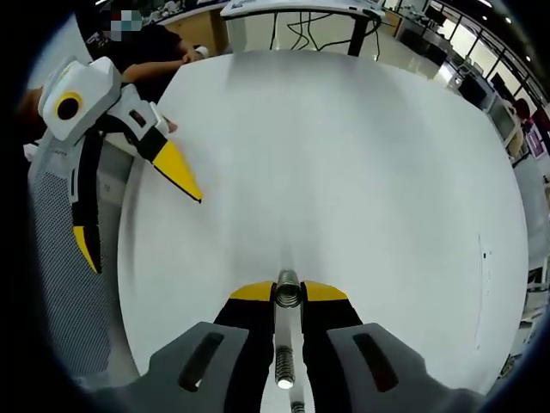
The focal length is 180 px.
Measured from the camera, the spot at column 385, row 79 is 279 millimeters away.
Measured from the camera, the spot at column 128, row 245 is 164 millimeters away.
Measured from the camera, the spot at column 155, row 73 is 444 millimeters away.
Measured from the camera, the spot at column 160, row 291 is 149 millimeters away.
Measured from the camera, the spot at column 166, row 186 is 190 millimeters away.
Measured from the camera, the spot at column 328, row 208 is 183 millimeters away.
